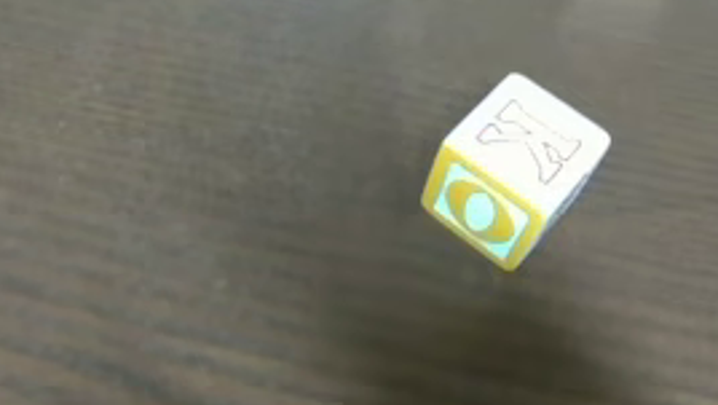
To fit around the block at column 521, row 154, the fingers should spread 31 mm.
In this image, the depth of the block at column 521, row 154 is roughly 202 mm.
